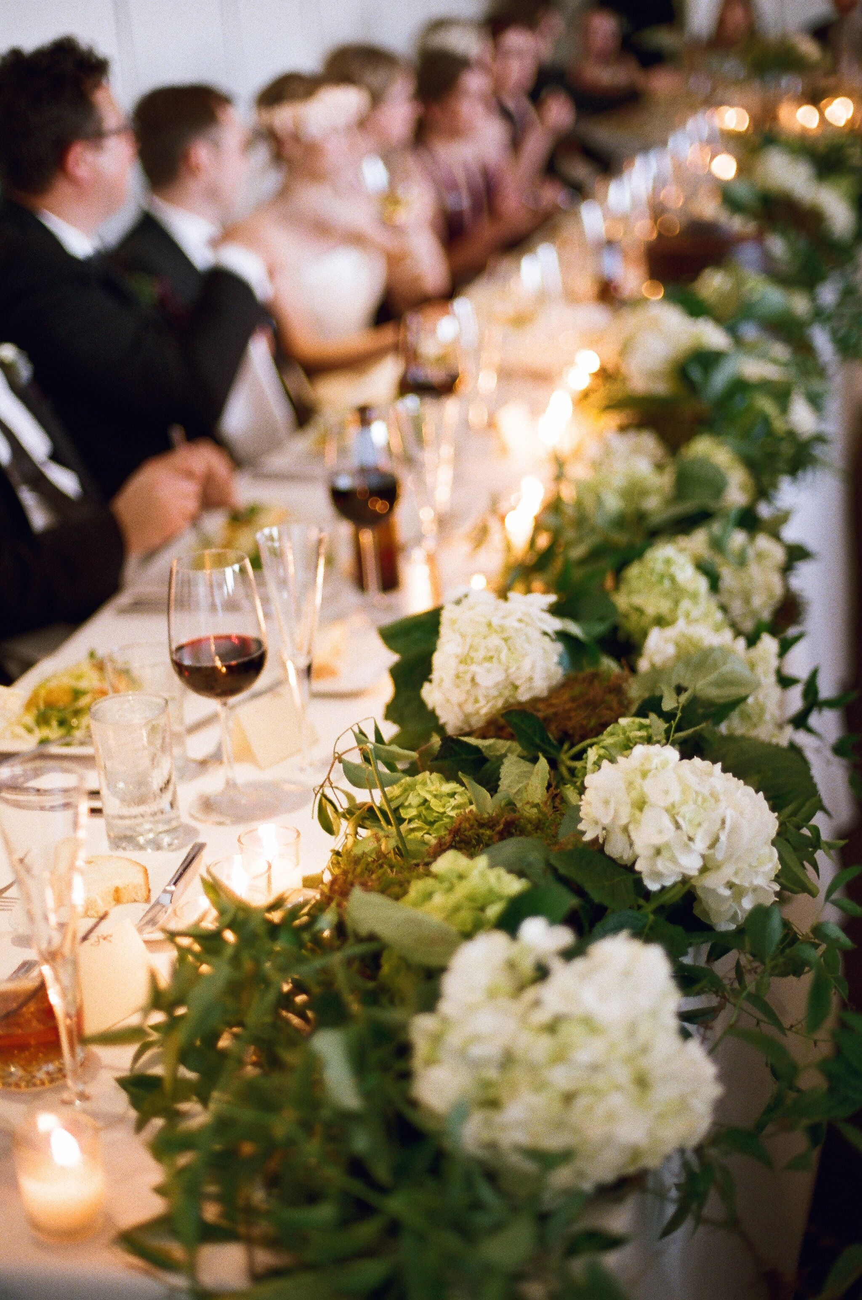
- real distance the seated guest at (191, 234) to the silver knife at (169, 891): 2.01 m.
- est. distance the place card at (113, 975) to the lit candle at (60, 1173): 0.17 m.
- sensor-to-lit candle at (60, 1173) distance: 1.02 m.
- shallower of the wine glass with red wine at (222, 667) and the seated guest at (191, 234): The wine glass with red wine.
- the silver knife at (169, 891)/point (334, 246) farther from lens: Point (334, 246).
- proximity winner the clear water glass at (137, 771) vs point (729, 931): Point (729, 931).
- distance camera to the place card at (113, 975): 1.17 m.
